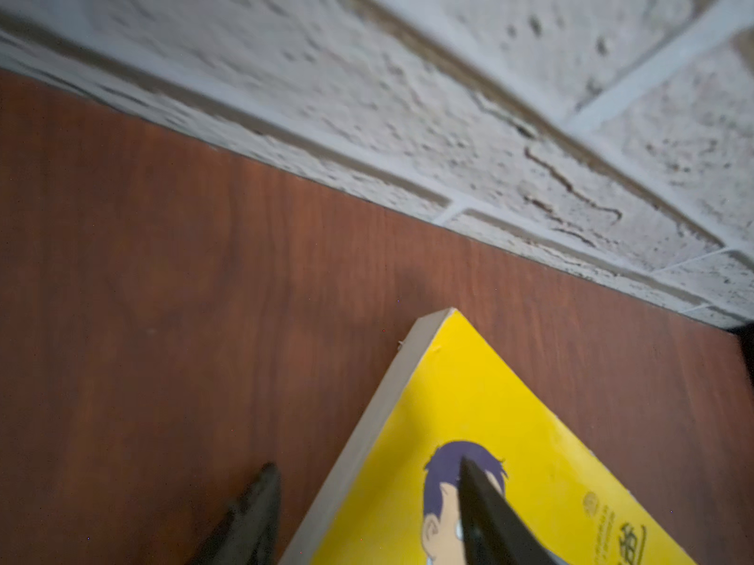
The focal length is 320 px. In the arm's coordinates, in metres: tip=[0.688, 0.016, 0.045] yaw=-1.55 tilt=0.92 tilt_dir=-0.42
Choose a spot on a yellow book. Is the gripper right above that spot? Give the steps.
Yellow book: pixel (453, 407)
Spot straight below the gripper: (373, 468)
Gap right in the picture ≈ 0.030 m
Gap up in the picture ≈ 0.015 m
Picture right, in the arm's axes = (cos(yaw), sin(yaw)) = (cos(-1.55), sin(-1.55)) = (0.021, -1.000)
Picture up, in the arm's axes = (-sin(yaw), cos(yaw)) = (1.000, 0.021)
Move = gap right · picture right + gap up · picture up = 0.030 · (0.021, -1.000) + 0.015 · (1.000, 0.021) = (0.016, -0.030) m
Goal = tip + move = (0.688, 0.016) + (0.016, -0.030) = (0.704, -0.014) m
Distance to move = √(0.016² + (-0.030)²) = 0.034 m
Lined up (within 0.02 m)? 0.034 ≥ 0.02, so no
